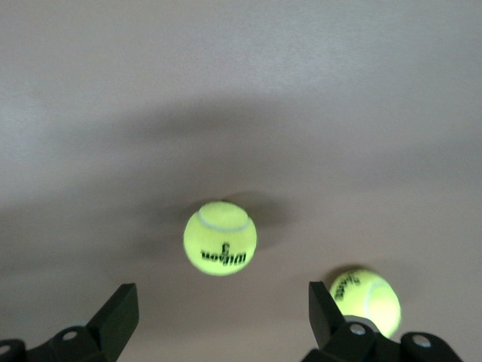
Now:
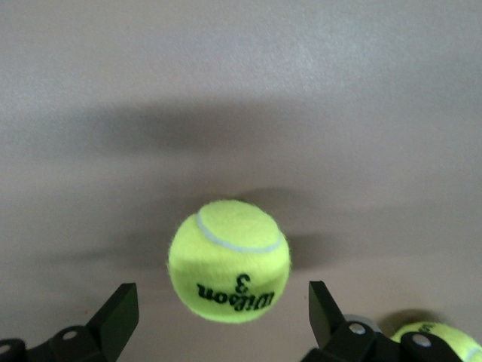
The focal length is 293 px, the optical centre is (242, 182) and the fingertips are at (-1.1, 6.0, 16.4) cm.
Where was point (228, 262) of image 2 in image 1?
[216, 237]
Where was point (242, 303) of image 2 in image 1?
[226, 260]
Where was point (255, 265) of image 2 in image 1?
[232, 238]
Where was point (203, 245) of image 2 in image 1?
[202, 228]
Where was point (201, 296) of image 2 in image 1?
[203, 257]
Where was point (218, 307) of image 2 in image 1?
[213, 263]
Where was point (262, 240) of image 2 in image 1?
[236, 224]
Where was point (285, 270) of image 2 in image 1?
[252, 241]
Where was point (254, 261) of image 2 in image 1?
[231, 236]
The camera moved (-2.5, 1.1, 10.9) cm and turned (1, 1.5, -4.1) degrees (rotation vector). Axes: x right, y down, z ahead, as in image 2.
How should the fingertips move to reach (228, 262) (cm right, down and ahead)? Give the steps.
Match in image 1: (216, 237)
Lens distortion: small
Without the rotation = (216, 237) rotated by (-1, -1.5, 4.1) degrees = (204, 240)
Disparity in x = 204 - 228 = -24 px
Pixels from centre = 204 - 242 = -38 px
Depth = (focal length * move right - pixels from centre * move ahead) / disparity = (293 * (-2.5) - (-38) * 10.9) / (-24) = (-732.5 - (-414.2)) / (-24) = -318.3 / (-24) = 13.3 cm
Right of the camera = (x - centre x) * depth / focal length = (228 - 242) * 13.3 / 293 = -0.6 cm
Down from the camera = (y - centre y) * depth / focal length = (262 - 182) * 13.3 / 293 = 3.6 cm
From the fingertips = (right, down, depth) - fingertips = (-0.6, 3.6, 13.3) - (-1.1, 6.0, 16.4) = (0.5, -2.4, -3.1) cm
Is that point where the fingertips would close? no
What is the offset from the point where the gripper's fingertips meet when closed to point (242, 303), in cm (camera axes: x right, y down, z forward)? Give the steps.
Match in image 1: (226, 260)
Lens distortion: small
Without the rotation = (226, 260) rotated by (-1, -1.5, 4.1) degrees = (212, 264)
Disparity in y = 264 - 303 = -39 px
Pixels from centre = 264 - 182 = 82 px
Depth = (focal length * move down - pixels from centre * move ahead) / disparity = (293 * 1.1 - 82 * 10.9) / (-39) = (322.3 - 893.8) / (-39) = -571.5 / (-39) = 14.7 cm
Right of the camera = (x - centre x) * depth / focal length = (242 - 242) * 14.7 / 293 = 0.0 cm
Down from the camera = (y - centre y) * depth / focal length = (303 - 182) * 14.7 / 293 = 6.1 cm
From the fingertips = (right, down, depth) - fingertips = (0.0, 6.1, 14.7) - (-1.1, 6.0, 16.4) = (1.1, 0.1, -1.7) cm
Is that point where the fingertips would close? yes
